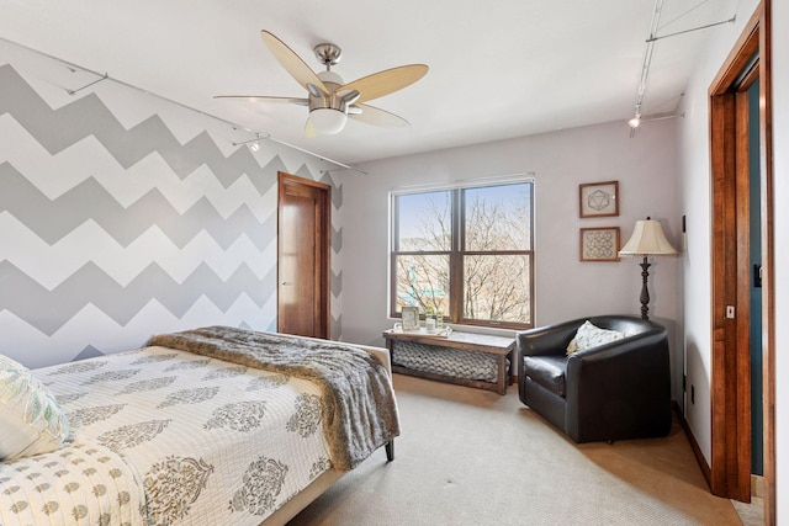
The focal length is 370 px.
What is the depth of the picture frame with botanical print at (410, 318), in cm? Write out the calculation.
Edges: (410, 306), (410, 330)
Actual size ≈ 27.6 cm
Size in pixels = 330 - 306 = 24 px
Depth = focal length · actual size / size in pixels = 370 · 27.6 / 24 = 425.5 cm
